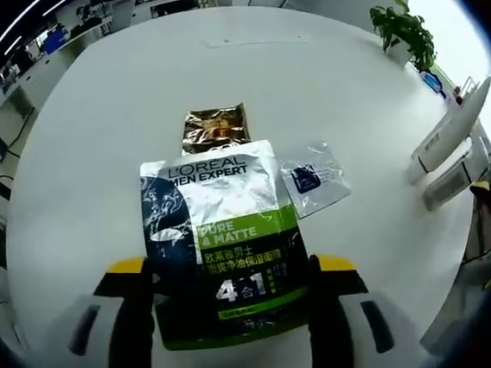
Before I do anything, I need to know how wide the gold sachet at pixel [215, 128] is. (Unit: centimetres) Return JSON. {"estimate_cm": 6.4}
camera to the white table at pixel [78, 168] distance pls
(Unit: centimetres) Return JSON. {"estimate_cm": 16.0}
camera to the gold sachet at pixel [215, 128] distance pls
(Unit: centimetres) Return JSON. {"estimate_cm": 17.8}
